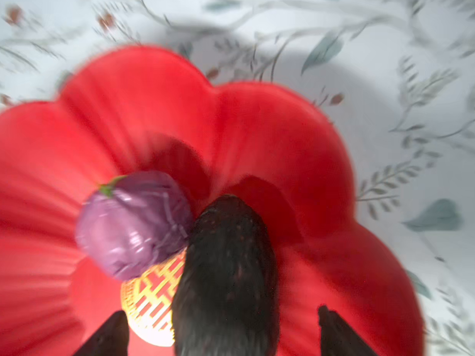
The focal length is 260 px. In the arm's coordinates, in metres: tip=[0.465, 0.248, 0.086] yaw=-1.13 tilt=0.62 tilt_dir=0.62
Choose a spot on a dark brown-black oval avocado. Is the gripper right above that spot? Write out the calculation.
Dark brown-black oval avocado: at (225, 300)
Where the gripper would land: (229, 308)
Offset right in the picture ~ -0.002 m
Offset up in the picture ~ 0.003 m
Picture right, in the arm's axes = (cos(yaw), sin(yaw)) = (cos(-1.13), sin(-1.13)) = (0.427, -0.904)
Picture up, in the arm's axes = (-sin(yaw), cos(yaw)) = (0.904, 0.427)
Move = offset right * picture right + offset up * picture up = -0.002 * (0.427, -0.904) + 0.003 * (0.904, 0.427) = (0.002, 0.003) m
Goal = tip + move = (0.465, 0.248) + (0.002, 0.003) = (0.467, 0.251) m
Length of the move = sqrt(0.002**2 + 0.003**2) = 0.004 m
Lined up (within 0.02 m)? 0.004 < 0.02, so yes
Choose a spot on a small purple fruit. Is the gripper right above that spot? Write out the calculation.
Small purple fruit: at (135, 221)
Where the gripper would land: (229, 308)
Offset right in the picture ~ -0.044 m
Offset up in the picture ~ 0.035 m
Picture right, in the arm's axes = (cos(yaw), sin(yaw)) = (cos(-1.13), sin(-1.13)) = (0.427, -0.904)
Picture up, in the arm's axes = (-sin(yaw), cos(yaw)) = (0.904, 0.427)
Move = offset right * picture right + offset up * picture up = -0.044 * (0.427, -0.904) + 0.035 * (0.904, 0.427) = (0.013, 0.055) m
Goal = tip + move = (0.465, 0.248) + (0.013, 0.055) = (0.478, 0.303) m
Length of the move = sqrt(0.013**2 + 0.055**2) = 0.057 m
Lined up (within 0.02 m)? 0.057 >= 0.02, so no
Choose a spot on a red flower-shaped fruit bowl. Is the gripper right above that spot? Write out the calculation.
Red flower-shaped fruit bowl: at (9, 298)
Where the gripper would land: (229, 308)
Offset right in the picture ~ -0.144 m
Offset up in the picture ~ -0.010 m (as if seen from straight overhead; perspective puts the point's pixel above the landing spot)
Picture right, in the arm's axes = (cos(yaw), sin(yaw)) = (cos(-1.13), sin(-1.13)) = (0.427, -0.904)
Picture up, in the arm's axes = (-sin(yaw), cos(yaw)) = (0.904, 0.427)
Move = offset right * picture right + offset up * picture up = -0.144 * (0.427, -0.904) + (-0.010) * (0.904, 0.427) = (-0.071, 0.126) m
Goal = tip + move = (0.465, 0.248) + (-0.071, 0.126) = (0.394, 0.374) m
Length of the move = sqrt((-0.071)**2 + 0.126**2) = 0.145 m
Lined up (within 0.02 m)? 0.145 >= 0.02, so no
